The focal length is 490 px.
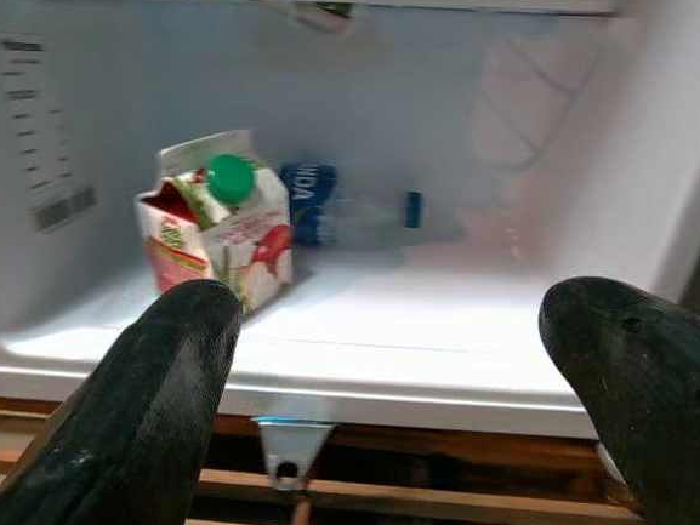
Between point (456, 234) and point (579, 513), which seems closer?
point (579, 513)

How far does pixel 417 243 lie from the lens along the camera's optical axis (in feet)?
1.370

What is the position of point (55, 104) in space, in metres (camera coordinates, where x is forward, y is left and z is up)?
(0.319, 0.192, 0.103)

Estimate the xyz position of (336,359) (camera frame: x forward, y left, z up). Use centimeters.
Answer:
(29.2, 0.8, -5.8)

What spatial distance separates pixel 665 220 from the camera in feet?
0.752

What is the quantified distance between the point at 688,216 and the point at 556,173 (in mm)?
154

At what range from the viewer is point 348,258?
39.4 cm

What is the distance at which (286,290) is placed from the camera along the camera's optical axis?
0.351 meters

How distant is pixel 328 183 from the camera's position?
0.385 meters

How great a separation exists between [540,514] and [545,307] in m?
0.202

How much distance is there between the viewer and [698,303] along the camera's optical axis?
21.9 cm

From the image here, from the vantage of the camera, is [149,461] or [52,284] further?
[52,284]

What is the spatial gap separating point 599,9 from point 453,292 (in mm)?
202

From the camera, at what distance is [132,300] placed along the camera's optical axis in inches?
13.01

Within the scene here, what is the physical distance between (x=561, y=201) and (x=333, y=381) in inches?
8.27

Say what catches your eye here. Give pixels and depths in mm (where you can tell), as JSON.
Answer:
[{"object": "carton", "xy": [217, 232], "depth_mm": 283}, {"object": "water bottle", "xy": [342, 211]}]

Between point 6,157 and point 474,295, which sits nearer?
point 6,157

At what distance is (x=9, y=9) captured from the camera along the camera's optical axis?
0.280 meters
